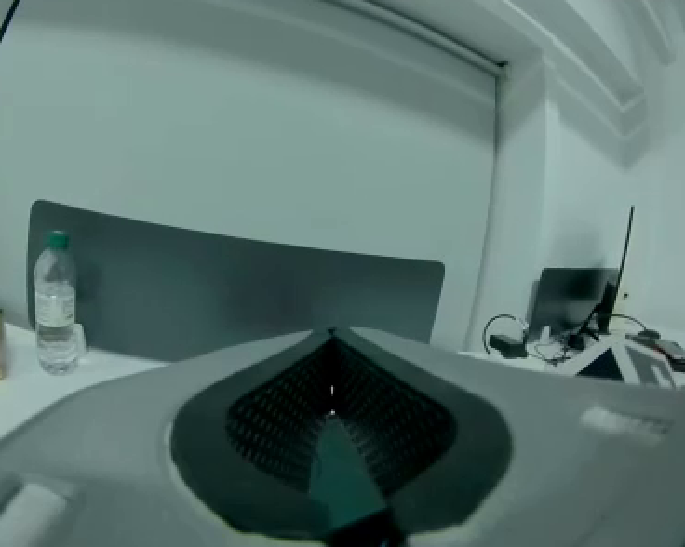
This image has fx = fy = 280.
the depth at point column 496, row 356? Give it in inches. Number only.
27.9
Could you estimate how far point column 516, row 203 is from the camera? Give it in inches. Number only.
35.5
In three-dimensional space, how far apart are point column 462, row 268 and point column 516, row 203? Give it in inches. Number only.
12.2
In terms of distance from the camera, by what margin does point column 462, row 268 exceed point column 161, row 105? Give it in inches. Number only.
17.9
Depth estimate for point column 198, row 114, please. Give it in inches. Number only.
23.5
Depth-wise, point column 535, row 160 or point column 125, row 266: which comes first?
point column 125, row 266
